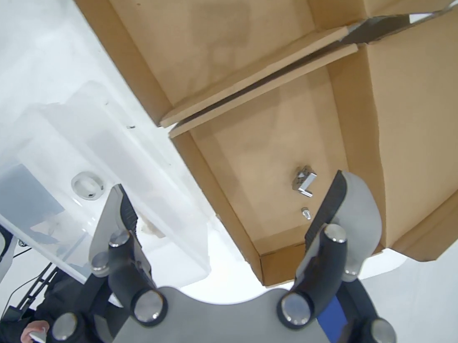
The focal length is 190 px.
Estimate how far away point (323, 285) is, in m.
0.06
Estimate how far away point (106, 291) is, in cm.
7.9
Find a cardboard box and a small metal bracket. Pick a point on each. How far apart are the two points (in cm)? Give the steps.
Cardboard box: pixel (223, 50), depth ≈ 23.8 cm
Small metal bracket: pixel (306, 175), depth ≈ 30.8 cm
Offset across the image ≈ 21.3 cm
Depth offset = 30.8 - 23.8 = 7.0 cm
Straight-line distance = √(offset across the image² + depth offset²) = √(21.3² + 7.0²) = 22.4 cm
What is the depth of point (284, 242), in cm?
38.8
